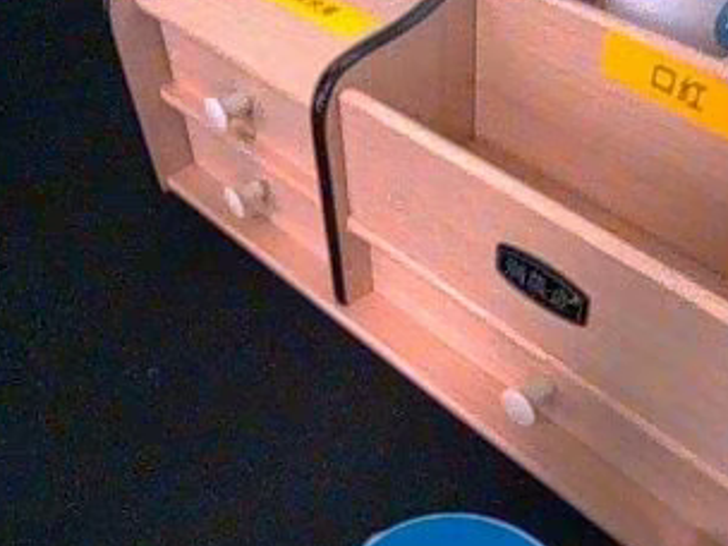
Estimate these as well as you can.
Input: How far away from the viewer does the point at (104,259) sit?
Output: Approx. 36.5 centimetres
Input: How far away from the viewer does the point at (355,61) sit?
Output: Approx. 27.2 centimetres
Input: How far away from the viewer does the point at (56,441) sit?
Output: Approx. 30.3 centimetres
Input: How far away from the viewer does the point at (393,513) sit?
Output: Approx. 27.4 centimetres
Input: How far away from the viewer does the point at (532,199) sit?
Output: Approx. 23.2 centimetres
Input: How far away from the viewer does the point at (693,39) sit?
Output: Approx. 26.6 centimetres
